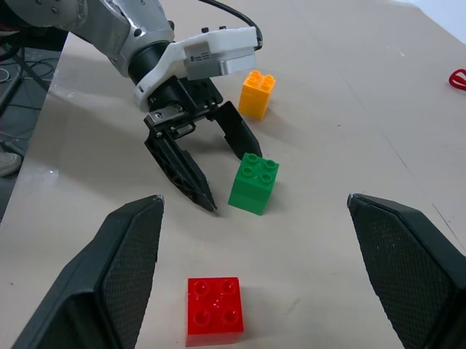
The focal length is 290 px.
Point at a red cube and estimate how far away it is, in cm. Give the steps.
Location: (215, 310)
Edge pixels: (186, 311), (242, 311)
Span in pixels = 242 - 186 = 56 px
Real span: about 2.7 cm
Distance = focal length * real span / span in pixels = 290 * 2.7 / 56 = 14.0 cm
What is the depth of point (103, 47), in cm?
22.0
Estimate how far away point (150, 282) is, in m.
0.086
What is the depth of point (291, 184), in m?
0.249
